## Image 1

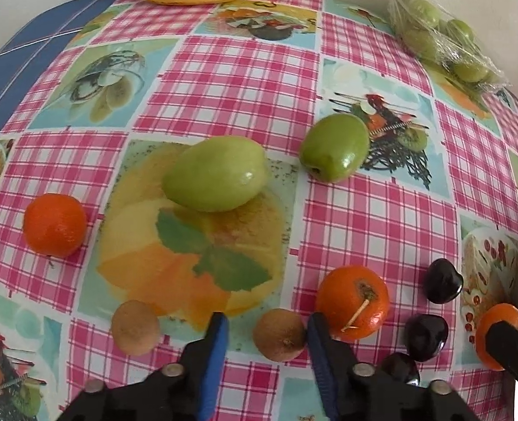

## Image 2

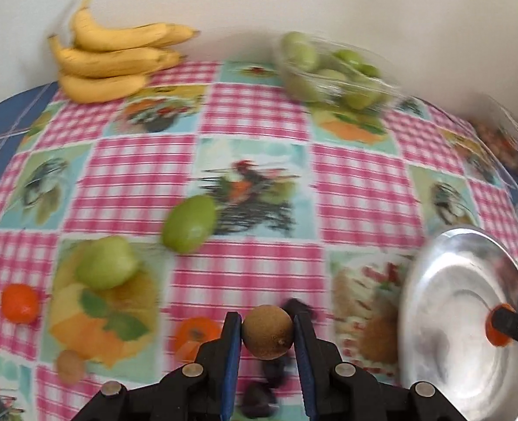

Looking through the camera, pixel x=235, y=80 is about 362 millimetres away.
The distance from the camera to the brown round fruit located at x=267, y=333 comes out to 106 millimetres.
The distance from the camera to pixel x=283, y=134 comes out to 295 millimetres.
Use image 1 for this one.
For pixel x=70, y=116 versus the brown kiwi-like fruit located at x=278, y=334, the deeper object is pixel x=70, y=116.
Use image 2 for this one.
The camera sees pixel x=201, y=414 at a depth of 58 millimetres.
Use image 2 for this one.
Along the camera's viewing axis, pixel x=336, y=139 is 301 millimetres out.
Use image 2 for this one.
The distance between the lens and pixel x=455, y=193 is 286 millimetres.
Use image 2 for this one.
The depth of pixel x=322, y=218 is 241 millimetres.
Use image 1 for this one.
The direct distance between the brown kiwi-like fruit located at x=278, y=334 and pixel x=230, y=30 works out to 263 millimetres.
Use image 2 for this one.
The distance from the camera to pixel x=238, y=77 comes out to 368 millimetres.
